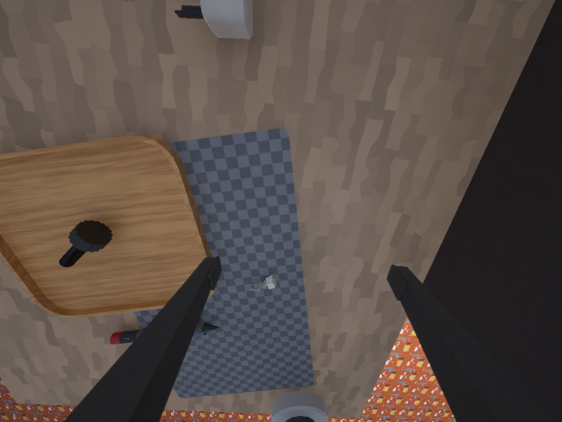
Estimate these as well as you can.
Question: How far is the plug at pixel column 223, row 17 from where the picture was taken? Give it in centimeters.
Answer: 12.5 cm

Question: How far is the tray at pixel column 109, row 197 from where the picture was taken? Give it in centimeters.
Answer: 19.8 cm

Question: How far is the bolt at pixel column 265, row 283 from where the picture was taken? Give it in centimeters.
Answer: 23.3 cm

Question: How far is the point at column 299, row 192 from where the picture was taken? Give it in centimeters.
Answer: 20.4 cm

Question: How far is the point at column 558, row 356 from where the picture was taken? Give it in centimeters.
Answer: 35.3 cm

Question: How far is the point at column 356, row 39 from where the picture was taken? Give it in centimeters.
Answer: 15.8 cm

